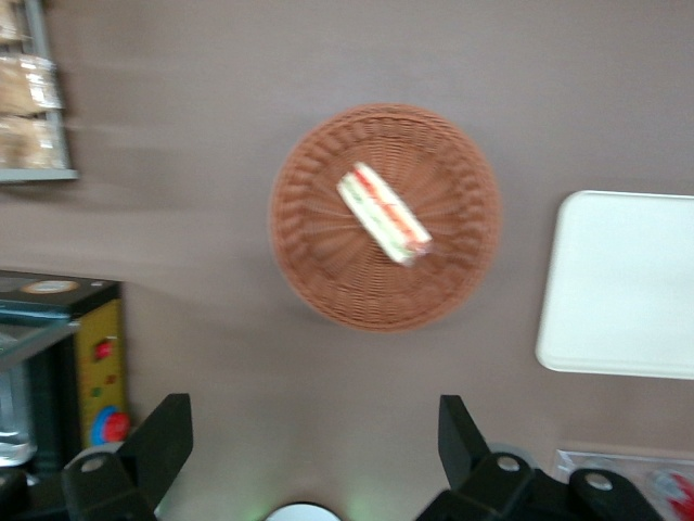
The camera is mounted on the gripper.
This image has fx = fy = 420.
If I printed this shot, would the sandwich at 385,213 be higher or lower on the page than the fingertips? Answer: higher
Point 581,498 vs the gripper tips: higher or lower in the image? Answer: lower
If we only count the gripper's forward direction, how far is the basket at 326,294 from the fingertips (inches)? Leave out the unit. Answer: 16.6
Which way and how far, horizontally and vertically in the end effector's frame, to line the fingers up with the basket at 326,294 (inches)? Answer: 0.7 to the left and 2.3 down
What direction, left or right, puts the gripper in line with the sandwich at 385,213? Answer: right
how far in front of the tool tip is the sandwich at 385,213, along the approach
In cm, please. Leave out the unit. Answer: 34.9
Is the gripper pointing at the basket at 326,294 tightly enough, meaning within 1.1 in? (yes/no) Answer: no
